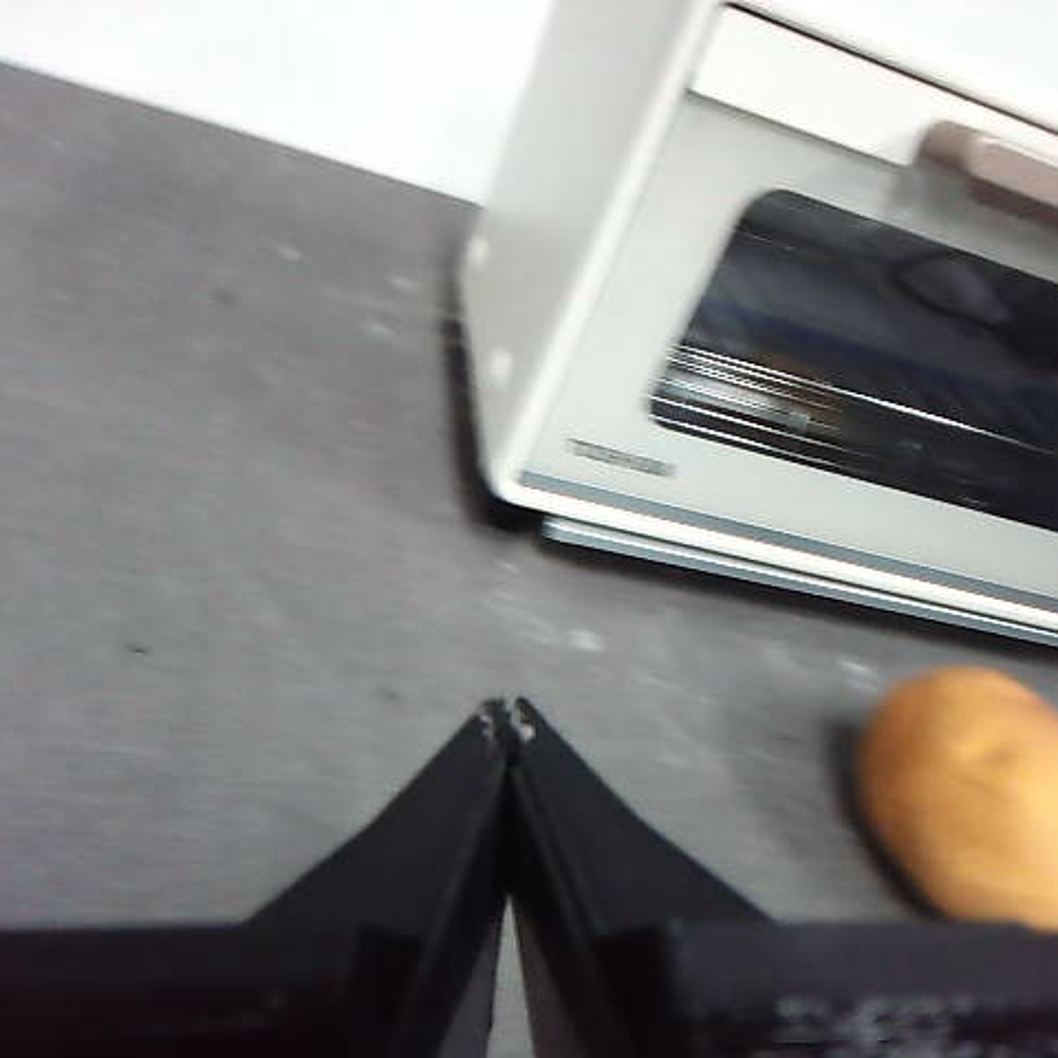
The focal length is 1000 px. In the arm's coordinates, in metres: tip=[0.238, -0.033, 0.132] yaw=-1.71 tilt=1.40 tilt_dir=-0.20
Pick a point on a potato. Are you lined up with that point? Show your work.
Potato: at (990, 796)
Going straight down, the gripper lands: below the image
Offset right in the image ≈ 0.172 m
Offset up in the image ≈ 0.118 m
Image right, in the arm's axes = (cos(yaw), sin(yaw)) = (cos(-1.71), sin(-1.71)) = (-0.139, -0.990)
Image up, in the arm's axes = (-sin(yaw), cos(yaw)) = (0.990, -0.139)
Move = offset right · image right + offset up · image up = 0.172 · (-0.139, -0.990) + 0.118 · (0.990, -0.139) = (0.093, -0.187) m
Target = tip + move = (0.238, -0.033) + (0.093, -0.187) = (0.331, -0.220) m
Length of the move = √(0.093² + (-0.187)²) = 0.209 m
Lined up (within 0.02 m)? 0.209 ≥ 0.02, so no
